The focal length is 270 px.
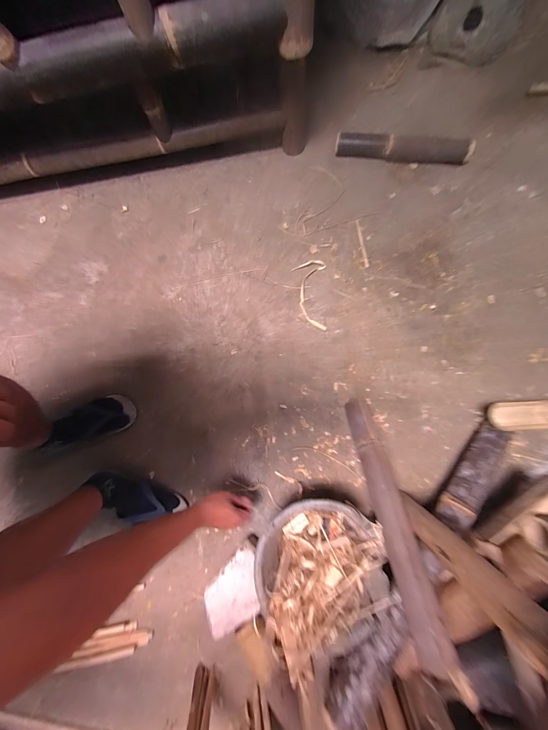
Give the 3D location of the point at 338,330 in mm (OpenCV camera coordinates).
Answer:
(195, -106, 805)

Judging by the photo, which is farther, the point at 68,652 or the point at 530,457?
the point at 530,457

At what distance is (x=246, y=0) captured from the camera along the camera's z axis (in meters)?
0.549

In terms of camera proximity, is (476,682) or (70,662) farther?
(70,662)

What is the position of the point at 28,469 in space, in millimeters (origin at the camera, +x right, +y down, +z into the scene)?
(-716, 306, 778)

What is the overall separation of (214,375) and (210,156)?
80.0 cm

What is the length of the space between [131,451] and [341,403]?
24.38 inches

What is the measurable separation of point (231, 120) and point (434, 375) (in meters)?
0.992

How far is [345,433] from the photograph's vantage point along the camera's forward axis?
74.5cm

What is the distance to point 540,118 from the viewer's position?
0.947m

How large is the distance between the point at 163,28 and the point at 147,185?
0.489 metres

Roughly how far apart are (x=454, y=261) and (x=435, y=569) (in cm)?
82.9

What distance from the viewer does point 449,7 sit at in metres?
1.032

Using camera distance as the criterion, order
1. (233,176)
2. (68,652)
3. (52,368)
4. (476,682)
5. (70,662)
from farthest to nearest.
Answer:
(233,176) > (52,368) > (70,662) > (476,682) > (68,652)

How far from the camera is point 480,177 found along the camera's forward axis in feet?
2.928

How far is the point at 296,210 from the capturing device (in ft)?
3.054

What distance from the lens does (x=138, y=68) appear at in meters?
0.614

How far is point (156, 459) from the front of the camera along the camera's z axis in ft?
2.500

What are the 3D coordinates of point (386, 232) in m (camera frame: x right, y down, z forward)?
(0.373, -0.440, 0.884)

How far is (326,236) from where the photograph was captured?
90.2 cm

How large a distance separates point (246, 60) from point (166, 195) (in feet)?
1.439

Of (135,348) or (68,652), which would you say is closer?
(68,652)

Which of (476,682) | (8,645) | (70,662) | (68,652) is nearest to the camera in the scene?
(8,645)
